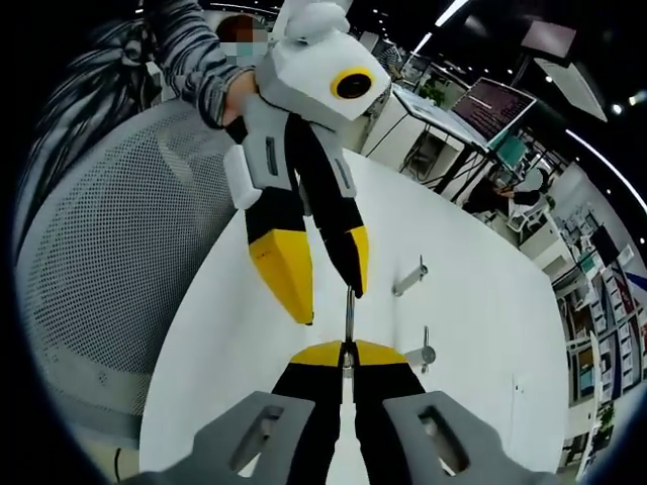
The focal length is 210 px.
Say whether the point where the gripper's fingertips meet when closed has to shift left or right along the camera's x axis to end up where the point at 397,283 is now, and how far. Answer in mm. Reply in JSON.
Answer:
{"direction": "right", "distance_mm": 85}

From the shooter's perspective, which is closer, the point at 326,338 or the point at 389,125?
the point at 326,338

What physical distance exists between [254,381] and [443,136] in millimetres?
2071

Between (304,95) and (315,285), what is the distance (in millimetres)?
204

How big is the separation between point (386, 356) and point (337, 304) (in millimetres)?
163

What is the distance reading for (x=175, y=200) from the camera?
197 mm

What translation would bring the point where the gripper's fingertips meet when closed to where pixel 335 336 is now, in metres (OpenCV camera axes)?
(-0.005, 0.039, 0.100)

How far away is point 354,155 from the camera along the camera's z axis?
0.480 meters

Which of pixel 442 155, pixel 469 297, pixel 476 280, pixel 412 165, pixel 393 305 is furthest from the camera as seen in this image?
pixel 412 165

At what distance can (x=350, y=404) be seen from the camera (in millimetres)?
182

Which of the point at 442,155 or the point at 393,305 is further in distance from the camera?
the point at 442,155

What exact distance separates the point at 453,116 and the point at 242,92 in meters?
0.787

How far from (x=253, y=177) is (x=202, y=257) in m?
0.222

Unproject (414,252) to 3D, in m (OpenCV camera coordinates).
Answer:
(0.135, 0.008, 0.353)

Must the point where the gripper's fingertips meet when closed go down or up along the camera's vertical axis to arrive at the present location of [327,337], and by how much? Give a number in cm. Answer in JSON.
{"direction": "down", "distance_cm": 3.8}

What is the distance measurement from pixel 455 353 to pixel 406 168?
232.6 cm

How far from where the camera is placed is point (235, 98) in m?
0.112

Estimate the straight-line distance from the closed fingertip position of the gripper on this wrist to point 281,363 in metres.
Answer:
0.104

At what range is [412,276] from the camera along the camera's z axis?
25.5 centimetres

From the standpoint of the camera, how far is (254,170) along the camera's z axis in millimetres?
94

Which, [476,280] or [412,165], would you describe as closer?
[476,280]

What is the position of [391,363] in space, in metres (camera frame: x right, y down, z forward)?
(0.024, 0.051, 0.082)

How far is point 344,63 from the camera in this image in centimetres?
8.6

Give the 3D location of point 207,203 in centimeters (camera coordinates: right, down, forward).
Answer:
(-17.6, -6.0, 25.1)

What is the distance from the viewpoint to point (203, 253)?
0.842ft

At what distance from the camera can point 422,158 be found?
231.4 cm

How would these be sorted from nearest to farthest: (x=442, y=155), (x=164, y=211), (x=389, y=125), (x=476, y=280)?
(x=164, y=211) → (x=476, y=280) → (x=389, y=125) → (x=442, y=155)
